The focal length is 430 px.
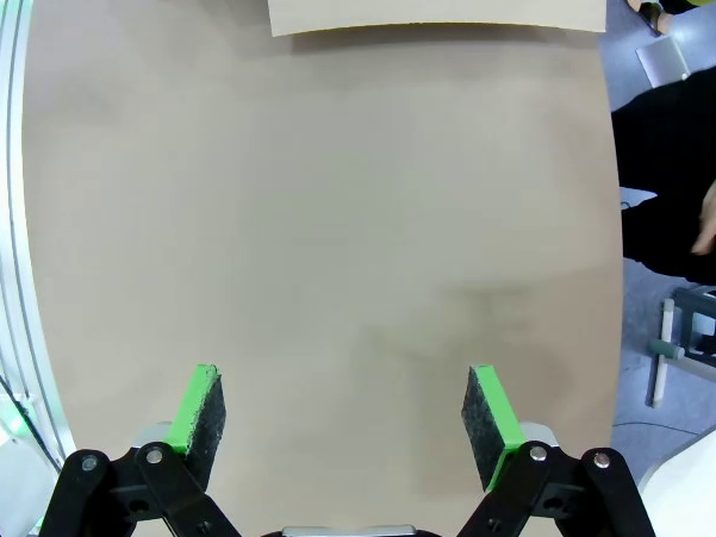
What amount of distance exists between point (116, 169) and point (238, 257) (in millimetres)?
131

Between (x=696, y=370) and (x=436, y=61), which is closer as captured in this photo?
(x=436, y=61)

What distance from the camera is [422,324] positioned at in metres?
0.38

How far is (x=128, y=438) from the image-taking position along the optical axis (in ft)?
1.12

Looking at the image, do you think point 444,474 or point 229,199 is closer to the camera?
point 229,199

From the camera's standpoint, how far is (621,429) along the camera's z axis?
1562 mm

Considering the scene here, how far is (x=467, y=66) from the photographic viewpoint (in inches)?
13.84

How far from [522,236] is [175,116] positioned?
326mm

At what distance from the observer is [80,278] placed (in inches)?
12.55

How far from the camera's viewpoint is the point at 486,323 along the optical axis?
0.39m

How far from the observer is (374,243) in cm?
35.7

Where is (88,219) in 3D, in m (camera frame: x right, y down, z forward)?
(-0.228, -0.042, 0.315)

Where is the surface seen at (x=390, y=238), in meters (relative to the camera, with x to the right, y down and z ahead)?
(0.027, -0.025, 0.361)

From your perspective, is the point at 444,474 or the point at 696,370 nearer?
the point at 444,474

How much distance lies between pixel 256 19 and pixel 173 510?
1.177 feet

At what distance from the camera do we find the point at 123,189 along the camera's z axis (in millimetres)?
319

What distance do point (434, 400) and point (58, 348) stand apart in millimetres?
355

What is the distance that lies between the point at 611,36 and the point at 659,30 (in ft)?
1.14

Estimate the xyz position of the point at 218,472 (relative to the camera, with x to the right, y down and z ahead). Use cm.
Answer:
(-13.1, 19.2, 36.1)

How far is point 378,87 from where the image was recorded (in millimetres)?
340

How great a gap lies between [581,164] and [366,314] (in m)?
0.27
